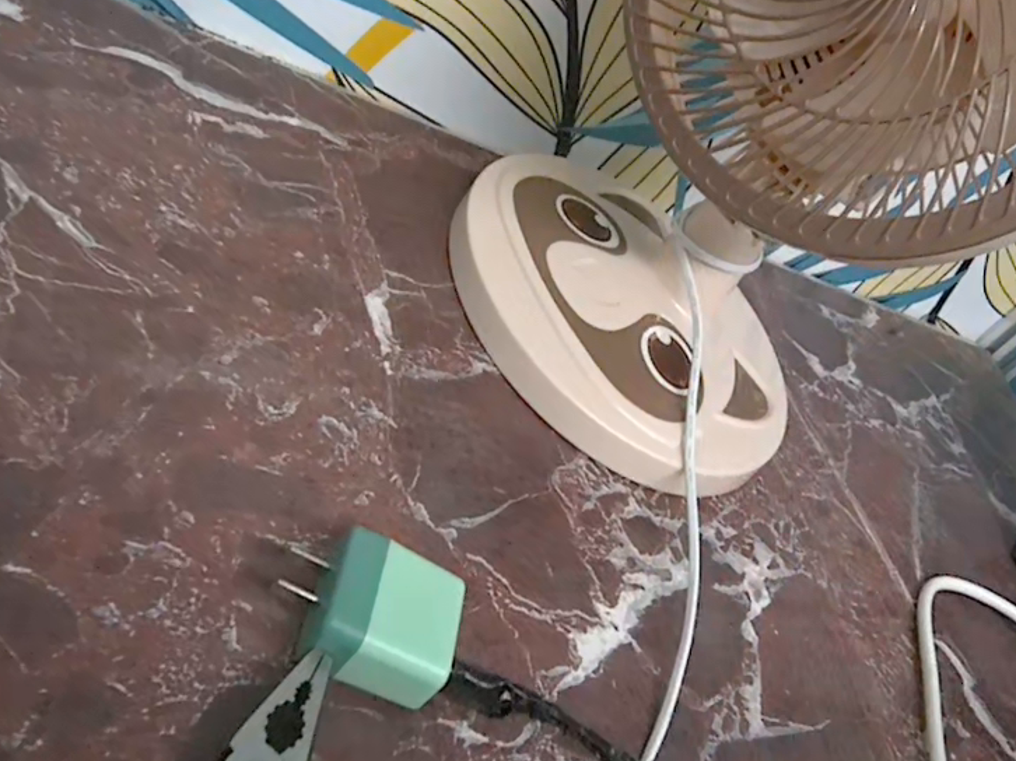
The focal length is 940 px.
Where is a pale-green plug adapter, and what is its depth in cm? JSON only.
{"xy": [381, 619], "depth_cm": 30.0}
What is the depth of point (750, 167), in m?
0.398
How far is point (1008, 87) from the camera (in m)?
0.351
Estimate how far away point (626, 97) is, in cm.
62.2
